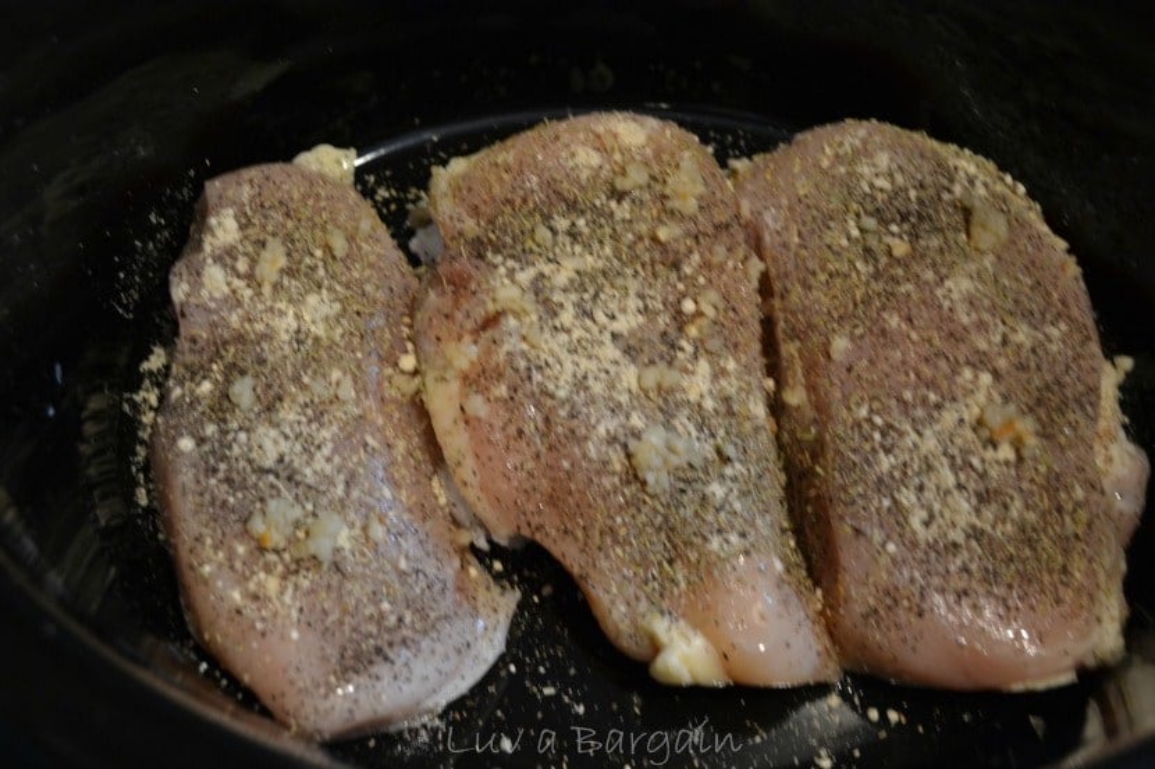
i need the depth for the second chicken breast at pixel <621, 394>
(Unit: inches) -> Roughly 15.3 in from the viewpoint.
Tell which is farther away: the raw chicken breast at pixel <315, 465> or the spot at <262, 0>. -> The spot at <262, 0>.
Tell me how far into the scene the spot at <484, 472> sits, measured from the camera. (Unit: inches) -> Depth: 15.3 in.
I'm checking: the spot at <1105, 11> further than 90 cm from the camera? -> no
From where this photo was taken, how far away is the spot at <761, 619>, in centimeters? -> Roughly 37.9 cm from the viewpoint.
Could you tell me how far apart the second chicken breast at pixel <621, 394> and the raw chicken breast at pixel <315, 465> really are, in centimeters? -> It comes to 8.4 cm.
